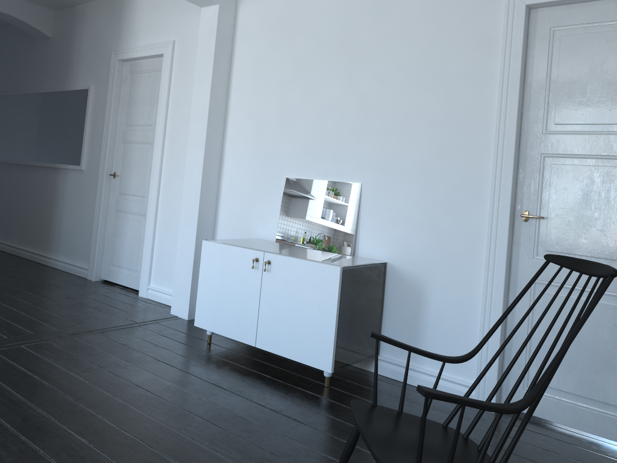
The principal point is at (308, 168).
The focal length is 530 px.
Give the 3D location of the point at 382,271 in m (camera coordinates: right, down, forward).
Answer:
(1.41, 1.97, 10.14)

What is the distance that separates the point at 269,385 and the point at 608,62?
8.62 feet

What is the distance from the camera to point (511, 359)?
3.05m

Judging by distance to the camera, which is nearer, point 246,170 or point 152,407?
point 152,407

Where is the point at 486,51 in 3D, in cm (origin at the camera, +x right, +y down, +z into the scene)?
(109, -71, 324)

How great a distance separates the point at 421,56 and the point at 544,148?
98cm

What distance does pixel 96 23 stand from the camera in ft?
19.8

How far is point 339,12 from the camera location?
3.95 m

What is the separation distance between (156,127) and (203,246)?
179cm

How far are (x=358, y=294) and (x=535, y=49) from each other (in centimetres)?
727

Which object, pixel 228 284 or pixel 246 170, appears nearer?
pixel 228 284

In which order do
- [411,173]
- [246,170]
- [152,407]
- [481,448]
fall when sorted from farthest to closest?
[246,170]
[411,173]
[152,407]
[481,448]

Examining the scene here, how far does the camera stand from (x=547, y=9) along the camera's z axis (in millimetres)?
3097

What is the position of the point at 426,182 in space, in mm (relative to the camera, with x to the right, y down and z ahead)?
(757, 95, 3408)

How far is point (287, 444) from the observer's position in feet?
7.93

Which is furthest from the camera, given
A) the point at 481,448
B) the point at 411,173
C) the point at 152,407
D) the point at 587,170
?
the point at 411,173

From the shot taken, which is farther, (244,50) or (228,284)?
(244,50)

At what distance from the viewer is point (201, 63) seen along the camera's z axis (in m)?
4.55

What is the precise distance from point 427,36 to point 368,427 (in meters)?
2.51

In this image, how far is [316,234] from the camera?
12.6 ft

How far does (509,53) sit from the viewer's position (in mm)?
3127

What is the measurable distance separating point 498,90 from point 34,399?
3.01 m

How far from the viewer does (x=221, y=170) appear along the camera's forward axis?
4572mm
